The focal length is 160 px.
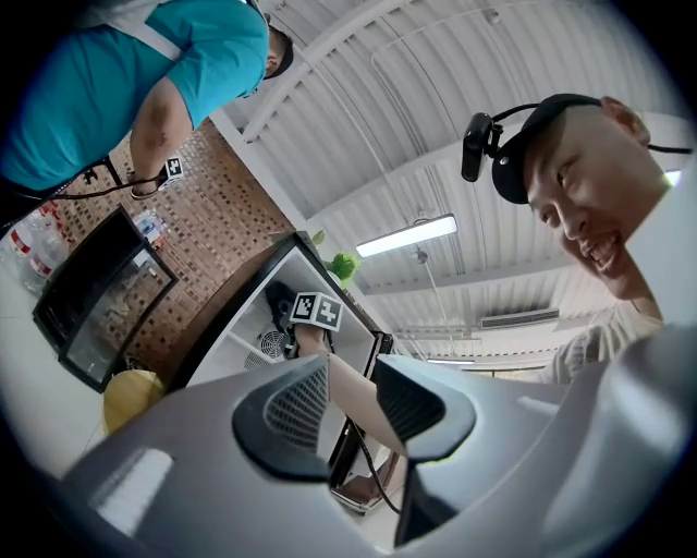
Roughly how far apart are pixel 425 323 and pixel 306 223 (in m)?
3.071

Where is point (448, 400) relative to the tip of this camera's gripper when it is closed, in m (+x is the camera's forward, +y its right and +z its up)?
(-0.057, 0.031, 0.002)

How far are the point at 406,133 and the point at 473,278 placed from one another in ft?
6.644

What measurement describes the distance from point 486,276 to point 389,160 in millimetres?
1965

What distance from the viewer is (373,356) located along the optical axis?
1.518 feet

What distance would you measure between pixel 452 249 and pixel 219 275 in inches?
106.70

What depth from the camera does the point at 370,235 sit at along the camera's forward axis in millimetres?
2352

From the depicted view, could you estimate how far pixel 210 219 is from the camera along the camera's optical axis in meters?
1.296

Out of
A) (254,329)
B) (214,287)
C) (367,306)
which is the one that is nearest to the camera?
(254,329)

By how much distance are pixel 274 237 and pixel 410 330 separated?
13.167ft

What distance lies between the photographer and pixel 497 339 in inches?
96.20

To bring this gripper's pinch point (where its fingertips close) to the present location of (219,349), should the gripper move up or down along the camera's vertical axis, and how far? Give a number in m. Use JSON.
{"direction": "down", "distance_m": 0.130}

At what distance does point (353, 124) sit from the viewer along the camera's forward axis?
53.89 inches

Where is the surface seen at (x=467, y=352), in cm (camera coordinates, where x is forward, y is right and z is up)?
(349.9, 293.0, -197.4)

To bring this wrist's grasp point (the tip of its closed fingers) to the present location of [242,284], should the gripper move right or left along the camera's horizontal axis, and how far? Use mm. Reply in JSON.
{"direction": "left", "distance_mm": 180}

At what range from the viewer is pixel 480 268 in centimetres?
202.0

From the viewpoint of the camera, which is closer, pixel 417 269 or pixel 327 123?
pixel 327 123

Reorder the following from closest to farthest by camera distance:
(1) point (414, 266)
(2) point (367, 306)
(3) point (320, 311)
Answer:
(3) point (320, 311) → (1) point (414, 266) → (2) point (367, 306)

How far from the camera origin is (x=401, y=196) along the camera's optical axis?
1781mm

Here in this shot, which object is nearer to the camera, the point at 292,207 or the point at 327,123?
the point at 327,123

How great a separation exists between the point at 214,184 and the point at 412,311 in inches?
146.43

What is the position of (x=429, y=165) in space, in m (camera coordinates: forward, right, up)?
(1.299, 0.718, 1.040)

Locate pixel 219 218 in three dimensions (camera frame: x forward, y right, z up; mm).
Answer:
(1366, -1367, 585)

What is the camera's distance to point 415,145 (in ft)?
4.358

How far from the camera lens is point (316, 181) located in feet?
6.529

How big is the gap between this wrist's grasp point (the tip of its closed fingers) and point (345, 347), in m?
0.445

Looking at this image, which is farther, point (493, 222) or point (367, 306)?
point (367, 306)
